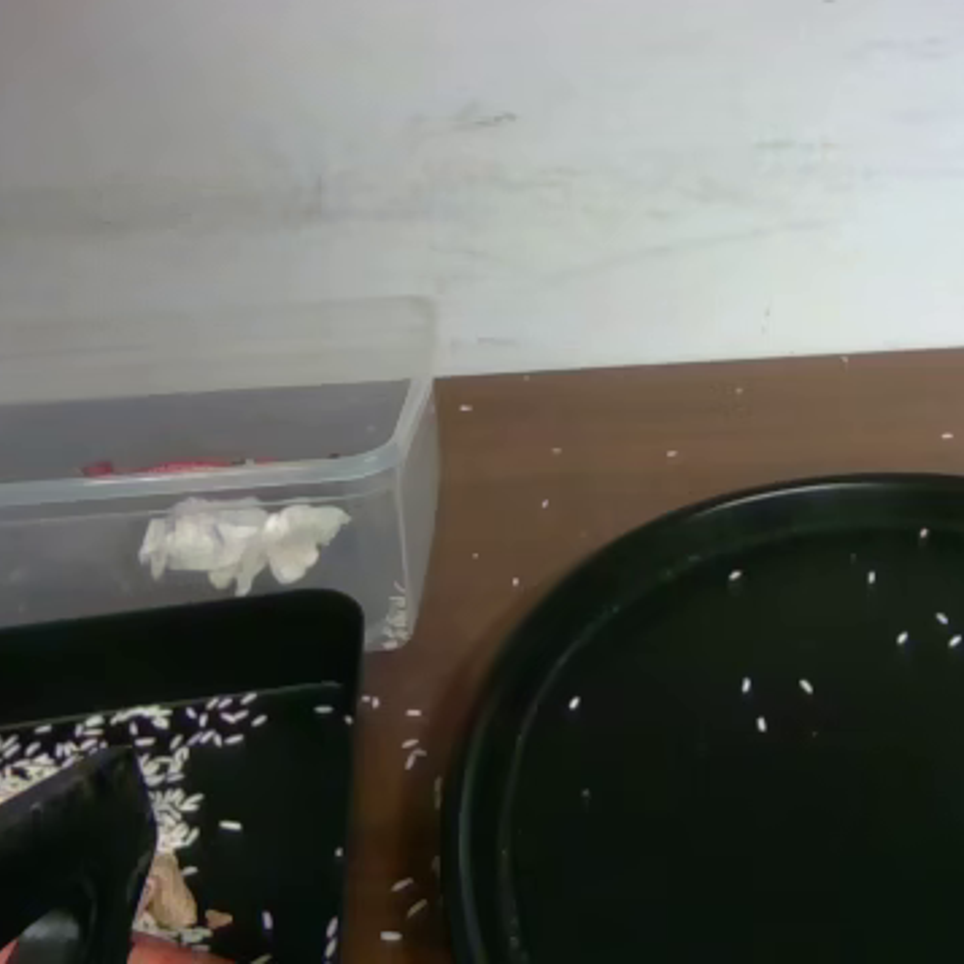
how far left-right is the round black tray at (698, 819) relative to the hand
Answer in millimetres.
38 mm to the right.
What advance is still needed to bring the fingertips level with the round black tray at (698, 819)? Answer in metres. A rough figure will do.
Approx. 0.14 m.
